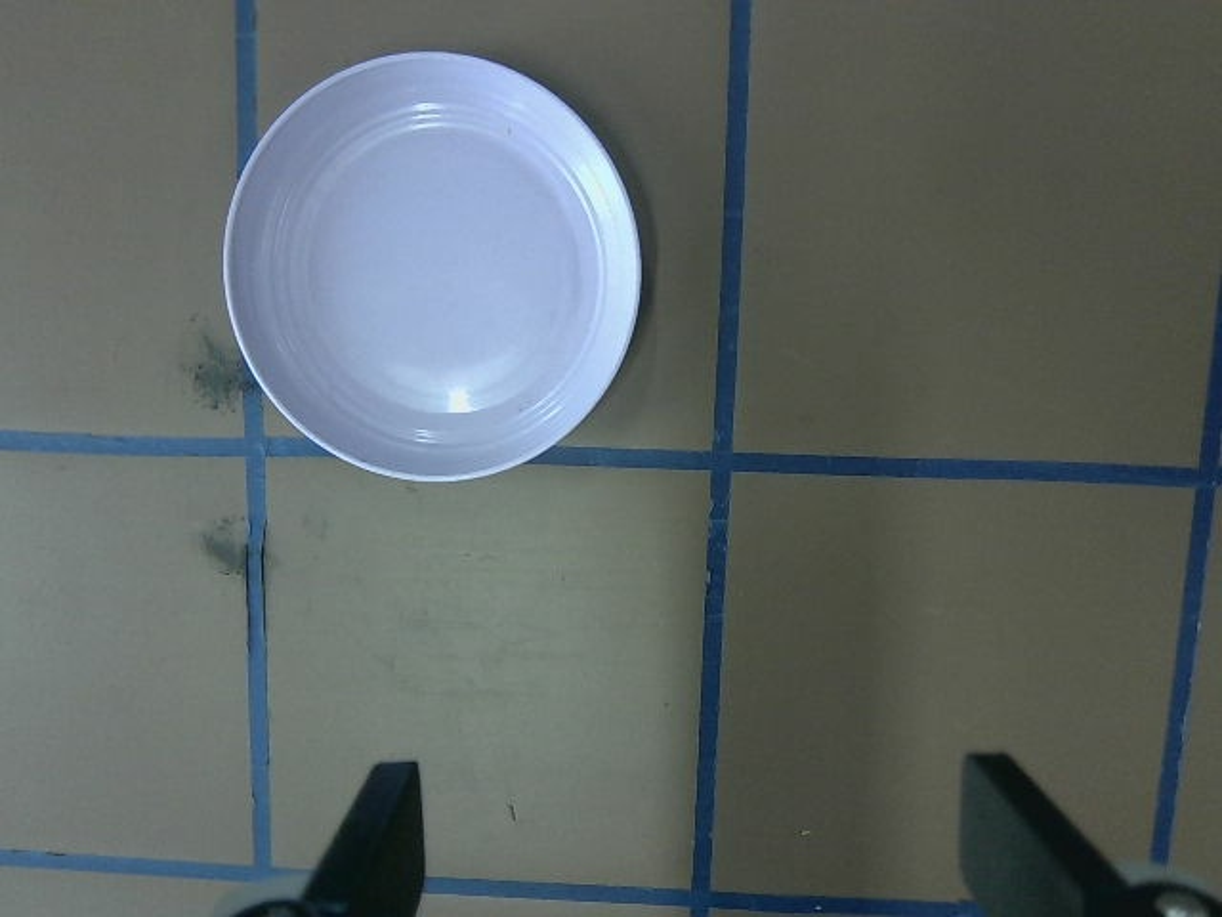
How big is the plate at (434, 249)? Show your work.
Real size ≈ 19.7 cm
Edge pixels: (431, 52), (431, 478)
Size in the image = 478 − 52 = 426 px
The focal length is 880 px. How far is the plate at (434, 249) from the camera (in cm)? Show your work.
Depth = focal length × real size ÷ size in the image = 880 × 19.7 ÷ 426 = 40.7 cm
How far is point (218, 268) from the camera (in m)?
0.444
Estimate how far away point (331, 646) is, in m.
0.466
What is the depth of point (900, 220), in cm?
42.6
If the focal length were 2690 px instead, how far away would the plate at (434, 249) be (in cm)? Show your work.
Depth = focal length × real size ÷ size in the image = 2690 × 19.7 ÷ 426 = 124.4 cm
